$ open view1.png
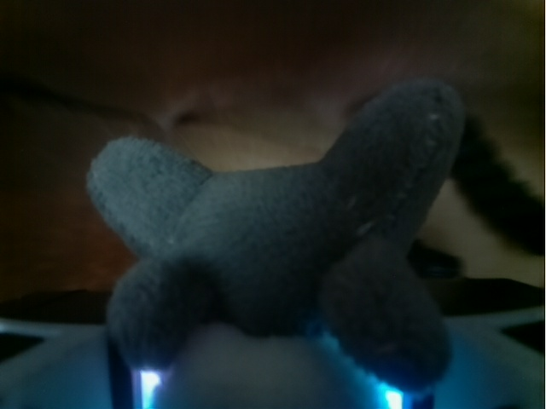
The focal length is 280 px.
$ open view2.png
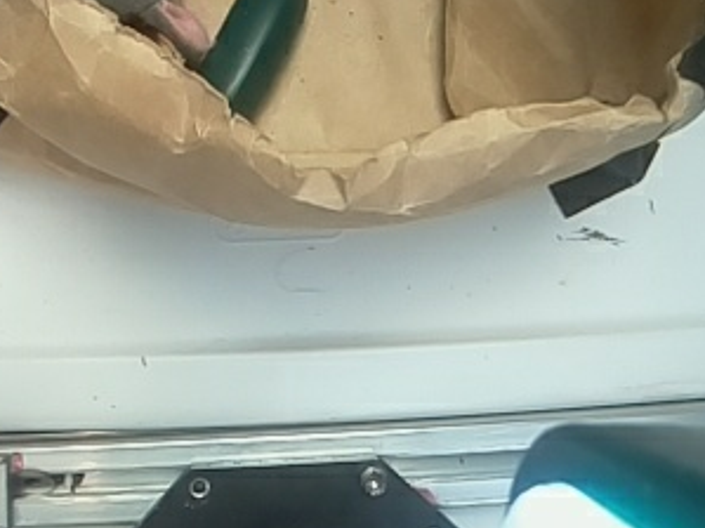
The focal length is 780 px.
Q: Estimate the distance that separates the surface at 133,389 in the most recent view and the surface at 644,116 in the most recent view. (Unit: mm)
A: 186 millimetres
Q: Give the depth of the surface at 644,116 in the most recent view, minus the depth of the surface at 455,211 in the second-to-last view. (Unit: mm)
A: 64 millimetres
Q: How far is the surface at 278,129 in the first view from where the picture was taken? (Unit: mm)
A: 124 millimetres
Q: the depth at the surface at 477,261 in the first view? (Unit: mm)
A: 114 millimetres
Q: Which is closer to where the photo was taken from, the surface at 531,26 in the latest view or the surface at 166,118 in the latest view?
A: The surface at 166,118 in the latest view
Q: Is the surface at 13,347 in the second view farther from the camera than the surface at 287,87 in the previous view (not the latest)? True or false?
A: True
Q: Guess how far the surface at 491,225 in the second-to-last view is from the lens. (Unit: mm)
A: 109 millimetres
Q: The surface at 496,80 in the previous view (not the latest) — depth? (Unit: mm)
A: 90 millimetres
